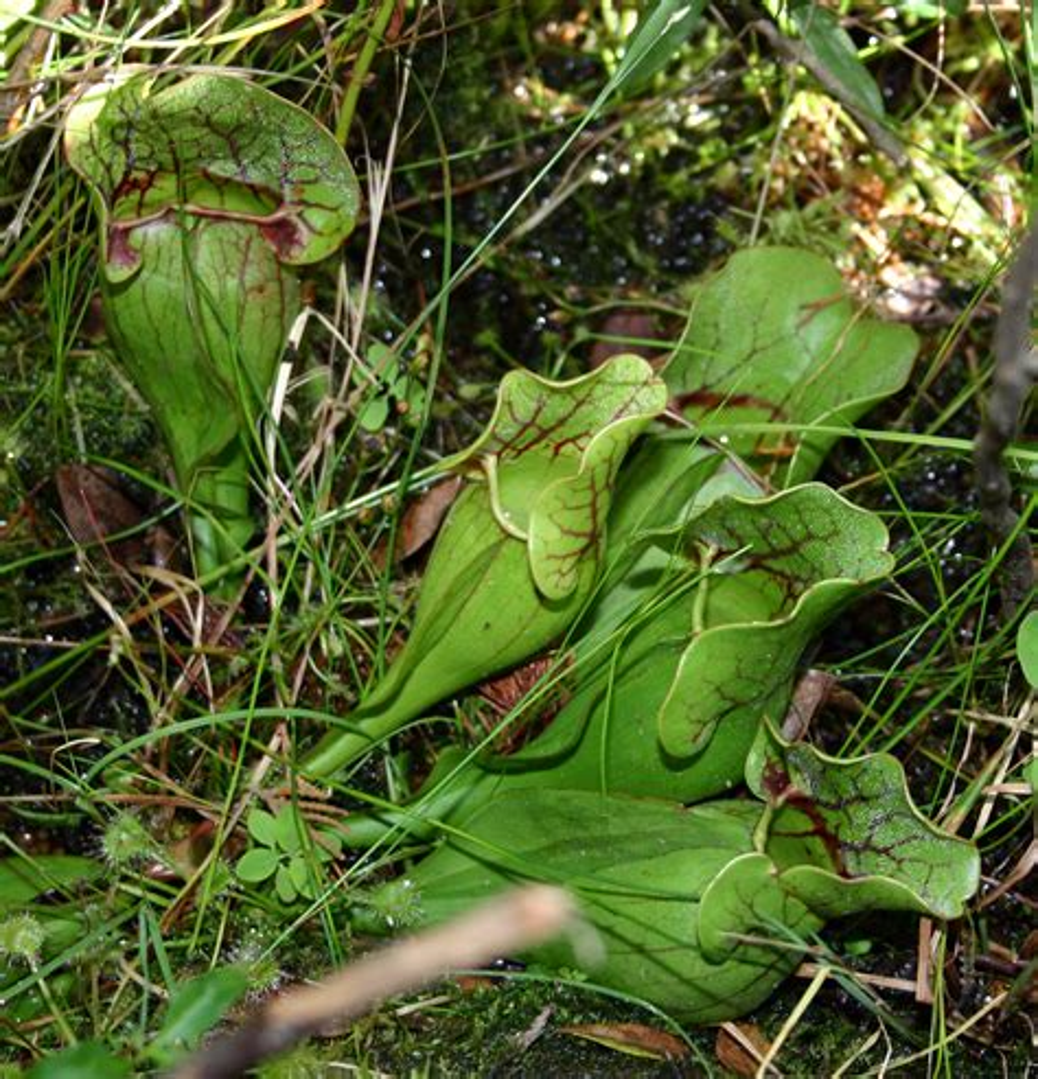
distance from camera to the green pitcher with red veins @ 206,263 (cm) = 49
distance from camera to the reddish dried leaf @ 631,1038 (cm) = 47
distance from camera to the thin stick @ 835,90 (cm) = 57
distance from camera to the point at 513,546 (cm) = 47
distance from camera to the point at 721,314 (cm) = 53
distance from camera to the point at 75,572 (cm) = 55
